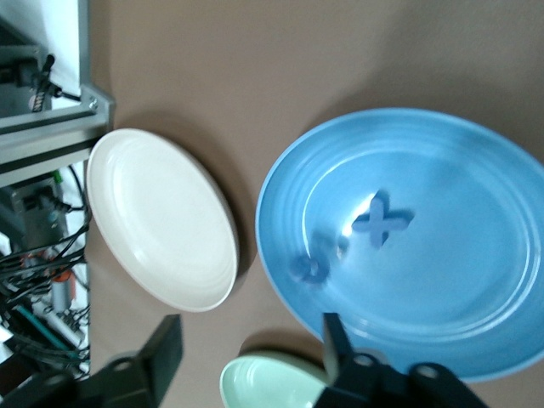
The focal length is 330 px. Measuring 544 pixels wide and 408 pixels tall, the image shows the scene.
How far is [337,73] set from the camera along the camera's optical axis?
0.670 ft

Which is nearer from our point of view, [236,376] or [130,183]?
[130,183]

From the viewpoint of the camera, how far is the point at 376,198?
216 millimetres

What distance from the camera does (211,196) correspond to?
29.3 centimetres

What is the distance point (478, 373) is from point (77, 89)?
0.415 metres

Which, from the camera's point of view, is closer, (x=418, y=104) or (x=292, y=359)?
(x=418, y=104)

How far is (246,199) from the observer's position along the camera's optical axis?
28.4 centimetres

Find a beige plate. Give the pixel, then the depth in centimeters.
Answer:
[162,221], 34.7 centimeters

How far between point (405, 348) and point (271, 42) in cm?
24.0

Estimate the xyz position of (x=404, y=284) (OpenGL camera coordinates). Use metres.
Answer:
(0.092, -0.056, -0.232)

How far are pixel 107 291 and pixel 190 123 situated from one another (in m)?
0.343

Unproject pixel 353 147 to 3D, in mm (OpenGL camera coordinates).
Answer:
(50, 36, -206)

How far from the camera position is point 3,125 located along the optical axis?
0.897 feet

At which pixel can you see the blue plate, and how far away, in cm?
[476,281], 20.7 cm

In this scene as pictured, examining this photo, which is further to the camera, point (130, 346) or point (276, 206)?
point (130, 346)

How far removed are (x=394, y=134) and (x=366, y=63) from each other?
0.149 ft

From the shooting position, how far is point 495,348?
0.670 ft

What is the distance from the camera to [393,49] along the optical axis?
0.183m

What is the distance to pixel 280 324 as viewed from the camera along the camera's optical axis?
329 mm
